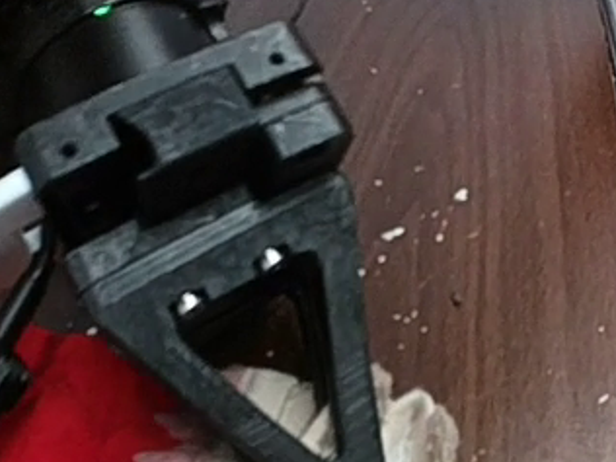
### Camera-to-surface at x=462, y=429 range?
About 174 millimeters.

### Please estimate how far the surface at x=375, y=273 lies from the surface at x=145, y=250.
About 104 millimeters.

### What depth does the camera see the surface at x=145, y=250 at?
About 137 millimeters.

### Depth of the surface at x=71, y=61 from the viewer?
About 152 millimeters.

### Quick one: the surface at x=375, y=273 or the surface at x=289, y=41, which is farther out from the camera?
The surface at x=375, y=273.

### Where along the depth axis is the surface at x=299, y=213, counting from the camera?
About 146 millimeters.

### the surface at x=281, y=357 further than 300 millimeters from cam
No.

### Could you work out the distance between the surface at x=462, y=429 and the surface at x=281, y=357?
About 58 millimeters.

